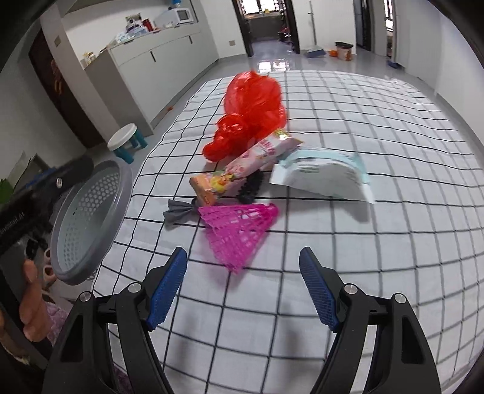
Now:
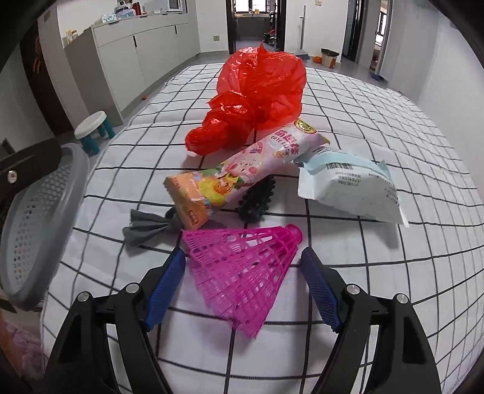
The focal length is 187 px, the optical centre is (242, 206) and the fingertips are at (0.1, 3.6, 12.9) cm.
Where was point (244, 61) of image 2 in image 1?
[239, 87]
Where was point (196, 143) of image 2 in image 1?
[210, 154]
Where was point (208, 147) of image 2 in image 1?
[218, 156]
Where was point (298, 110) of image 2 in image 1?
[281, 121]
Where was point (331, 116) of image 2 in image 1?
[320, 117]
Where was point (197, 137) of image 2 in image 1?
[209, 150]
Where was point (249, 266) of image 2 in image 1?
[240, 231]
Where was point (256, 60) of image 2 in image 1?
[247, 85]
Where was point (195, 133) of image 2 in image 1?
[208, 147]
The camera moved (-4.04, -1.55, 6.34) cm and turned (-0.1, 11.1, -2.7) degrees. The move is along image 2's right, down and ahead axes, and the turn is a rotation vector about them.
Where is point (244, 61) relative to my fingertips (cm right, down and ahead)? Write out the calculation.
Match in image 1: (239, 87)
Lens distortion: large, but it has little effect on this depth
Without the rotation = (239, 87) rotated by (0.1, -11.1, 2.7) degrees = (208, 83)
Shift in x = 208 - 244 = -36 px
Pixels from centre = 208 - 242 = -34 px
Depth = (focal length * move right - pixels from centre * move ahead) / shift = (187 * (-4.04) - (-34) * 6.34) / (-36) = (-755.48 - (-215.56)) / (-36) = -539.92 / (-36) = 15.0 cm
Right of the camera ~ 0.2 cm
Down from the camera ~ -15.0 cm
Offset = (right, down, depth) - fingertips = (0.2, -15.0, 15.0) - (0.1, 3.6, 12.9) = (0.1, -18.6, 2.1) cm
Would closing now pinch that exact spot? no
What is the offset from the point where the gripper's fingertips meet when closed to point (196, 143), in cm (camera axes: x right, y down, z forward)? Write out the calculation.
Match in image 1: (210, 154)
Lens distortion: small
Without the rotation = (210, 154) rotated by (0.1, -11.1, 2.7) degrees = (174, 148)
Shift in x = 174 - 196 = -22 px
Pixels from centre = 174 - 242 = -68 px
Depth = (focal length * move right - pixels from centre * move ahead) / shift = (187 * (-4.04) - (-68) * 6.34) / (-22) = (-755.48 - (-431.12)) / (-22) = -324.36 / (-22) = 14.7 cm
Right of the camera ~ -3.9 cm
Down from the camera ~ -5.3 cm
Offset = (right, down, depth) - fingertips = (-3.9, -5.3, 14.7) - (0.1, 3.6, 12.9) = (-4.0, -8.9, 1.8) cm
Would closing now pinch that exact spot? no
